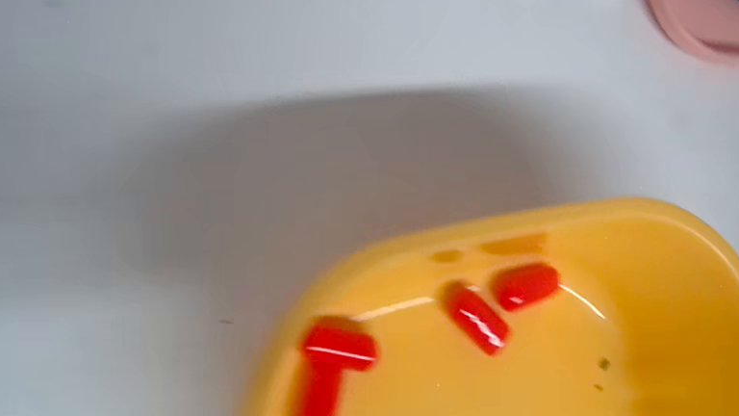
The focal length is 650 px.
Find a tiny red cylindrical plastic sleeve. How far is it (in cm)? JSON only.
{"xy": [478, 321], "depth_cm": 22.6}
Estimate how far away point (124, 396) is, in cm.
18.9
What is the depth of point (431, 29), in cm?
24.4
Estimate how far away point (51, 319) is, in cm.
18.5
